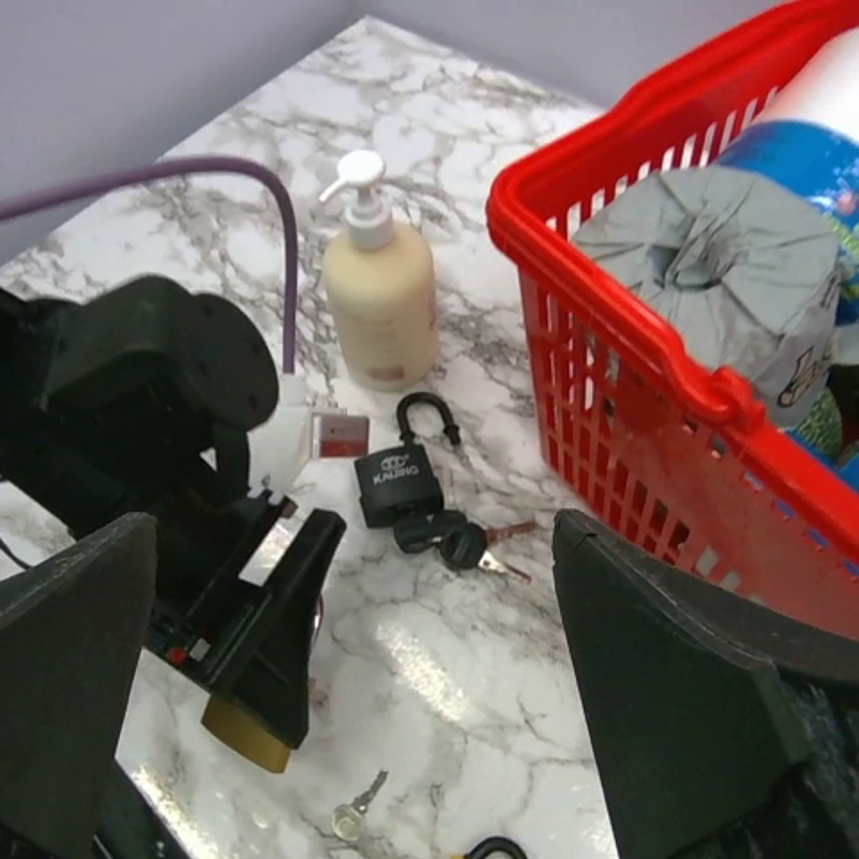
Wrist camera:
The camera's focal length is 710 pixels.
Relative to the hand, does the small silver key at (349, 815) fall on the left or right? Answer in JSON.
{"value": "left"}
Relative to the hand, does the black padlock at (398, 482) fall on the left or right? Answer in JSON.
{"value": "right"}
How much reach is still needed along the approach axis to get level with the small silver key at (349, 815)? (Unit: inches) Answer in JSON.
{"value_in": 0.4}
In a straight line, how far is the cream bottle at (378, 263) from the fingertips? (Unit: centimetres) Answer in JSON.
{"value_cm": 33.6}
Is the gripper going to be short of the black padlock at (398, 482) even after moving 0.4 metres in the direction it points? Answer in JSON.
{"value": false}
